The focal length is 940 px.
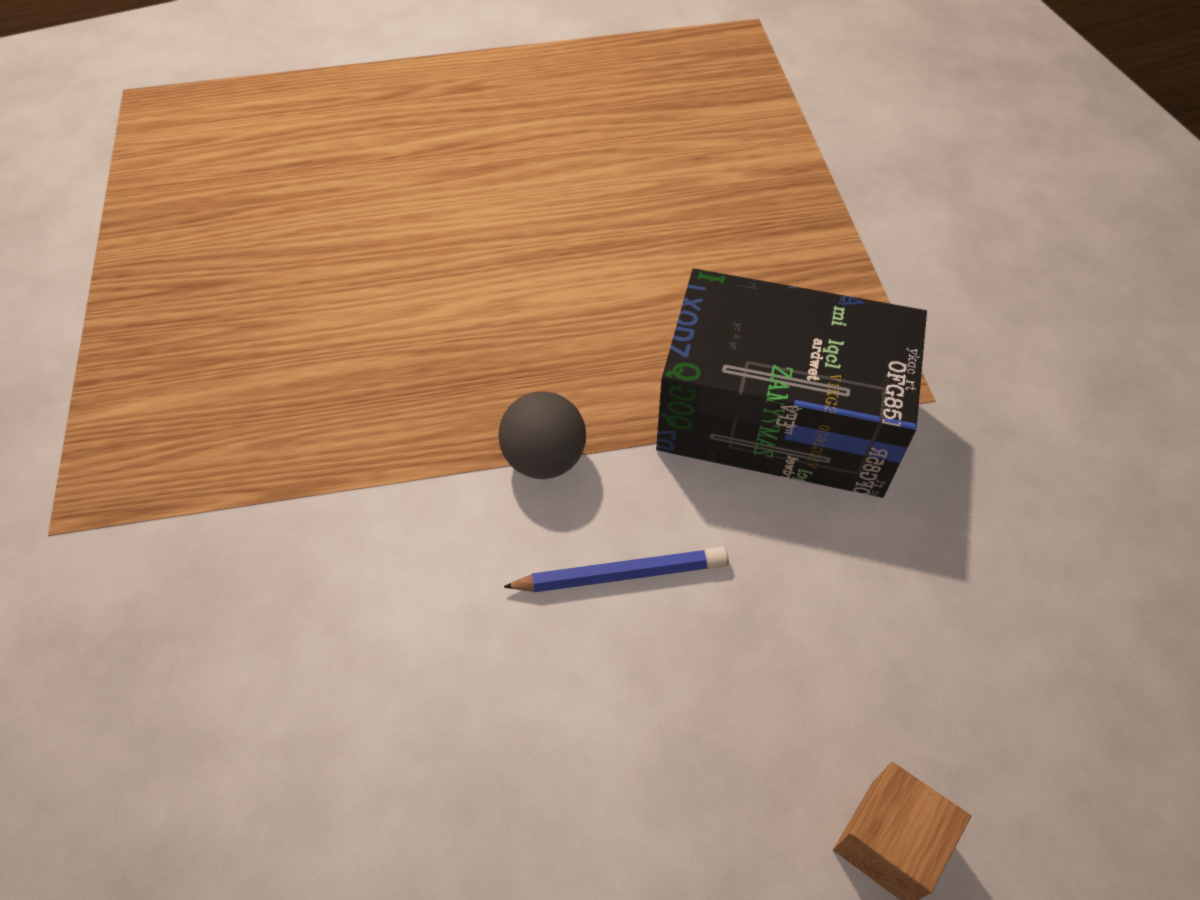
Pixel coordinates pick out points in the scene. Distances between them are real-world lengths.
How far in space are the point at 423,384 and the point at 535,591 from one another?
139 millimetres

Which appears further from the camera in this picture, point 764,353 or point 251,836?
point 764,353

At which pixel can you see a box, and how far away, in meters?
(792,382), 0.423 meters

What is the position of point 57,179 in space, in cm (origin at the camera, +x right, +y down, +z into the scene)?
(-34.5, -17.2, 59.4)

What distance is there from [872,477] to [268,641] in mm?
290

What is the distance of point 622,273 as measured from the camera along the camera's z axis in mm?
544

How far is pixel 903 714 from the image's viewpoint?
0.402 m

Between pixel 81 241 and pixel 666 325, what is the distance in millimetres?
356

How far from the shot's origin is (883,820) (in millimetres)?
347

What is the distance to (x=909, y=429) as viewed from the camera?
0.410 metres

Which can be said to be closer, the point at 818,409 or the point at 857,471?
the point at 818,409

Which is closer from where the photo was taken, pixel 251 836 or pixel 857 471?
pixel 251 836

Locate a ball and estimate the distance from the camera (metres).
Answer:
(542, 435), 0.435 metres

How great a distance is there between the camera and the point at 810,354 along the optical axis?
43.2 cm

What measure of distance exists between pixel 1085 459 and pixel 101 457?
0.499 metres

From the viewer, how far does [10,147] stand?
61.1 cm

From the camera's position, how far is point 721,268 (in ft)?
1.789

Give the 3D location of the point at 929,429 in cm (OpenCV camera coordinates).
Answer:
(17.0, -1.1, 48.3)

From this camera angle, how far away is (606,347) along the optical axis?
0.514 meters
